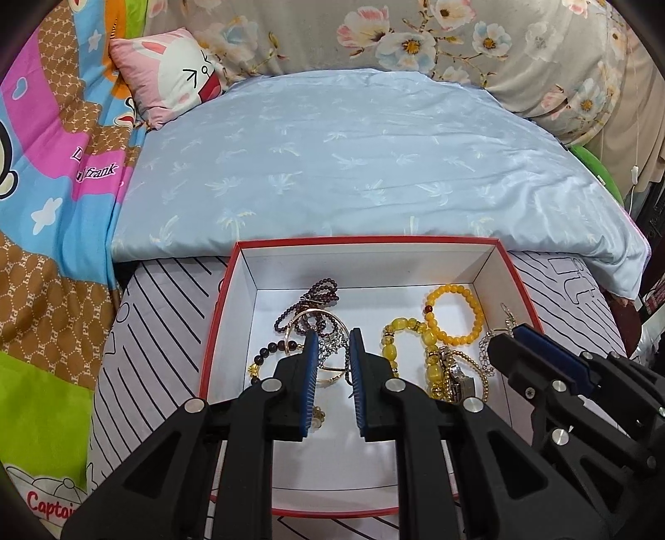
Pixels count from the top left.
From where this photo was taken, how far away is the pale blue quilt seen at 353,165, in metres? Approximately 0.314 m
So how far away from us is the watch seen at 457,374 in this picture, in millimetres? Approximately 174 mm
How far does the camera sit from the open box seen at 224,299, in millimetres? Approximately 164 mm
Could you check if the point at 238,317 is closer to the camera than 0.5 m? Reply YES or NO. YES
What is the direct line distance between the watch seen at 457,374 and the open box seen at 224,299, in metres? Approximately 0.185 m
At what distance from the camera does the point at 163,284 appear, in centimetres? Approximately 24.0 cm
